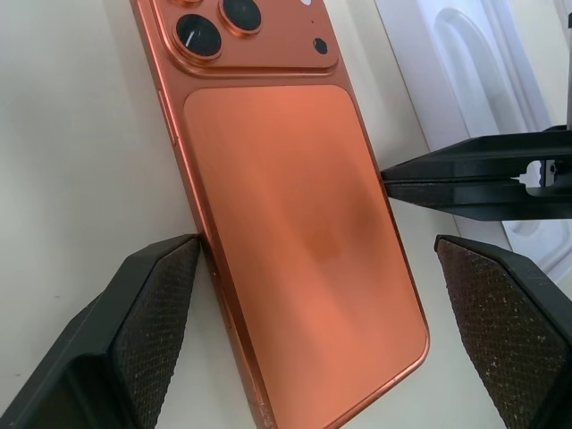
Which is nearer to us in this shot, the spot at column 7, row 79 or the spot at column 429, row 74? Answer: The spot at column 7, row 79
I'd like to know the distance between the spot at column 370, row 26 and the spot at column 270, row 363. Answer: 15.4 cm
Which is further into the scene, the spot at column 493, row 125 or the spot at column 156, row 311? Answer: The spot at column 493, row 125
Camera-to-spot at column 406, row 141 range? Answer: 16.4 cm
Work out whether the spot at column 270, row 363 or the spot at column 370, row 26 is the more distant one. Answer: The spot at column 370, row 26
